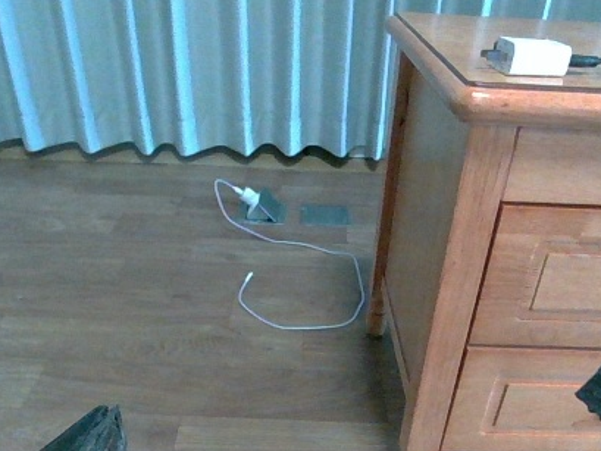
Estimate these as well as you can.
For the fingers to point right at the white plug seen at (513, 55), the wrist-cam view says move up.
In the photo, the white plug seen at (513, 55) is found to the right of the gripper.
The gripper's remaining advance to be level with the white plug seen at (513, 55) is 0.399 m.
